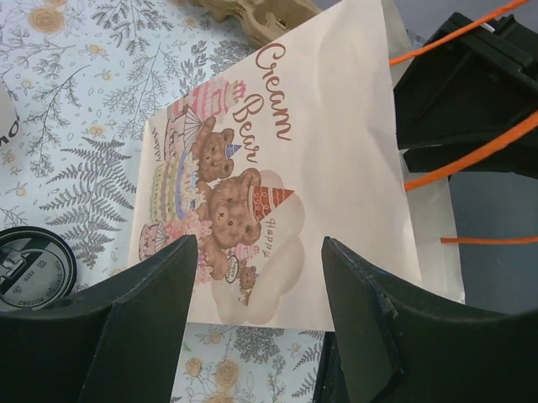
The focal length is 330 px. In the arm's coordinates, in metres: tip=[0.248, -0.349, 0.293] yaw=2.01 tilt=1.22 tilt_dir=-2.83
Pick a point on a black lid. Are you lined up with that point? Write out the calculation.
Black lid: at (38, 264)
Where the gripper would land if it went straight down: (189, 286)
Offset right in the image ≈ -0.157 m
Offset up in the image ≈ 0.018 m
Image right, in the arm's axes = (cos(yaw), sin(yaw)) = (cos(2.01), sin(2.01)) = (-0.425, 0.905)
Image up, in the arm's axes = (-sin(yaw), cos(yaw)) = (-0.905, -0.425)
Move = offset right × image right + offset up × image up = -0.157 × (-0.425, 0.905) + 0.018 × (-0.905, -0.425) = (0.050, -0.150) m
Goal = tip + move = (0.248, -0.349) + (0.050, -0.150) = (0.298, -0.499) m
Length of the move = √(0.050² + (-0.150)²) = 0.158 m
Lined up (within 0.02 m)? 0.158 ≥ 0.02, so no
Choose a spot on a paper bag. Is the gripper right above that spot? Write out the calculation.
Paper bag: at (273, 159)
Where the gripper would land if it went straight down: (189, 286)
Offset right in the image ≈ 0.020 m
Offset up in the image ≈ 0.061 m
Image right, in the arm's axes = (cos(yaw), sin(yaw)) = (cos(2.01), sin(2.01)) = (-0.425, 0.905)
Image up, in the arm's axes = (-sin(yaw), cos(yaw)) = (-0.905, -0.425)
Move = offset right × image right + offset up × image up = 0.020 × (-0.425, 0.905) + 0.061 × (-0.905, -0.425) = (-0.064, -0.008) m
Goal = tip + move = (0.248, -0.349) + (-0.064, -0.008) = (0.184, -0.357) m
Length of the move = √((-0.064)² + (-0.008)²) = 0.064 m
Lined up (within 0.02 m)? 0.064 ≥ 0.02, so no
